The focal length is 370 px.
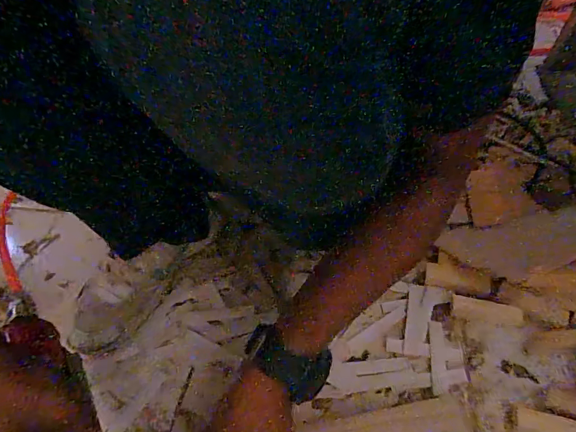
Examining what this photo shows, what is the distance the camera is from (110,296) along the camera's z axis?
452 millimetres

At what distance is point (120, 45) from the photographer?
364 mm

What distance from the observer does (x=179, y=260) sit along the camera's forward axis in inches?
17.56

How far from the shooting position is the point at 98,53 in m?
0.358

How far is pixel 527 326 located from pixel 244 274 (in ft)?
0.984

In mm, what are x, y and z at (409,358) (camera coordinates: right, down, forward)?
(134, 156, 402)

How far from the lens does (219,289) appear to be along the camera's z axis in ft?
1.474

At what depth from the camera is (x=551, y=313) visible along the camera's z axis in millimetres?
323

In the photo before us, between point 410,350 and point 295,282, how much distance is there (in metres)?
0.148

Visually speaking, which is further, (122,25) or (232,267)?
(232,267)

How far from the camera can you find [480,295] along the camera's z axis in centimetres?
39.6

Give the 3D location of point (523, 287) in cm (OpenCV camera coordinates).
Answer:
(23.3, 7.1, 35.4)

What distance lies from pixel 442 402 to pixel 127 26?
475mm

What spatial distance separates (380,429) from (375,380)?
0.047m

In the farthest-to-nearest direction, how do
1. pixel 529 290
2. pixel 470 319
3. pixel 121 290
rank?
pixel 121 290, pixel 470 319, pixel 529 290

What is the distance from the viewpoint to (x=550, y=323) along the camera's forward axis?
323mm

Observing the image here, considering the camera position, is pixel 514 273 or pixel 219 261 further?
pixel 219 261

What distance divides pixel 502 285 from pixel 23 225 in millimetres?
620

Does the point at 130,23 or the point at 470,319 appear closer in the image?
the point at 130,23

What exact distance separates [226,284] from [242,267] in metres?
0.029

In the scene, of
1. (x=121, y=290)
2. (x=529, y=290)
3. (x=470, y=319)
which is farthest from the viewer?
(x=121, y=290)

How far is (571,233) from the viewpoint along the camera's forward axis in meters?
0.283

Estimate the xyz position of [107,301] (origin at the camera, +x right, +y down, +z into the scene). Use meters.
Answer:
(-0.207, 0.099, 0.451)
